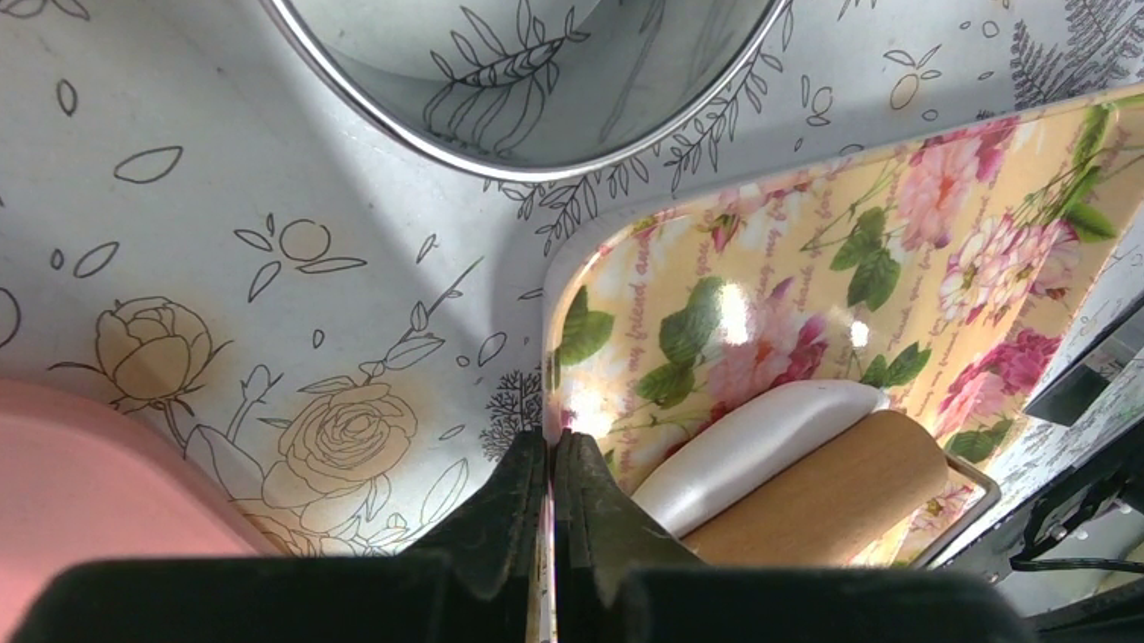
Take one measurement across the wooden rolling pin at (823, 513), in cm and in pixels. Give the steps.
True size: about 2.9 cm
Edges: (792, 466), (852, 556)
Apparent size = sqrt((852 - 792)^2 + (556 - 466)^2) = 108 px
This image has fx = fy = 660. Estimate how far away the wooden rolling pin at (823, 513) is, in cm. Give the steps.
Distance = focal length * true size / apparent size = 660 * 2.9 / 108 = 17.7 cm
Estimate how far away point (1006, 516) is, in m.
0.42
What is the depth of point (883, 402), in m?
0.21
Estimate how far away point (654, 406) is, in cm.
16.5
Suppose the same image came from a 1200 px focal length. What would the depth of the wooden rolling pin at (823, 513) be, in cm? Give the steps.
Distance = focal length * true size / apparent size = 1200 * 2.9 / 108 = 32.2 cm
